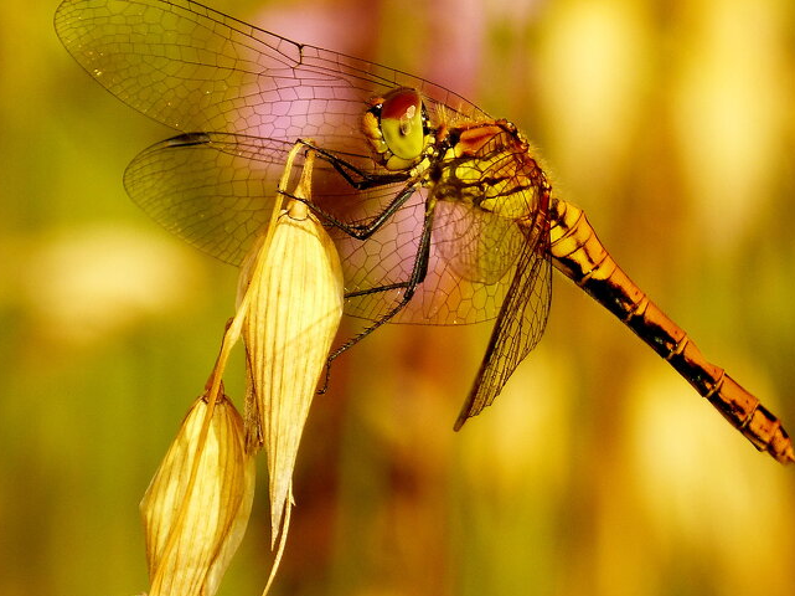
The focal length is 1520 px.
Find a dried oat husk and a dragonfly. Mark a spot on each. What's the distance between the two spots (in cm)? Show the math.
Dried oat husk: pixel (290, 332), depth ~ 8.1 cm
Dragonfly: pixel (371, 188), depth ~ 10.3 cm
Gap across the image ~ 1.0 cm
Depth gap = 10.3 - 8.1 = 2.2 cm
Straight-line distance = sqrt(gap across the image**2 + depth gap**2) = sqrt(1.0**2 + 2.2**2) = 2.4 cm
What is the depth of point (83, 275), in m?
0.137
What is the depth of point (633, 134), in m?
0.139
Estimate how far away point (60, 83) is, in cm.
14.8
